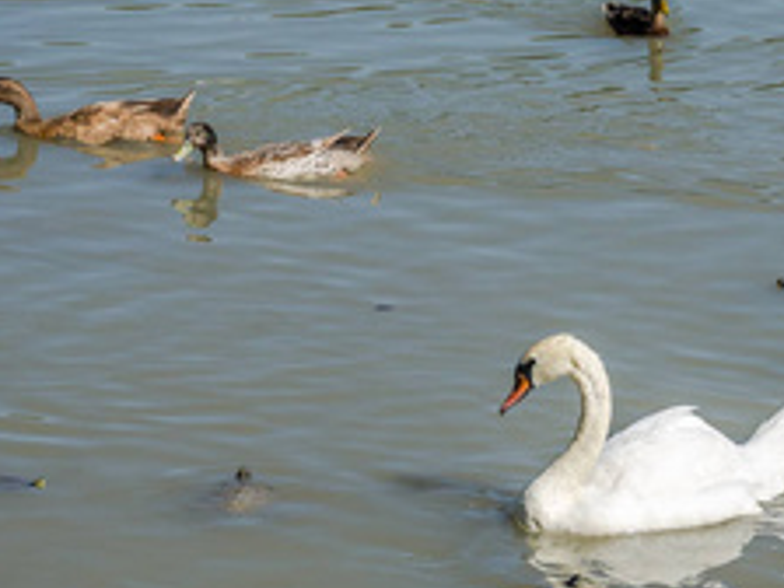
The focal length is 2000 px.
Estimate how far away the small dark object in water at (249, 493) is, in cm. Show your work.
Edge pixels: (254, 474), (222, 508)
Real span ≈ 26.0 cm
Span in the image = sqrt((254 - 222)^2 + (508 - 474)^2) = 47 px
Distance = focal length * real span / span in the image = 2000 * 26.0 / 47 = 1106.4 cm
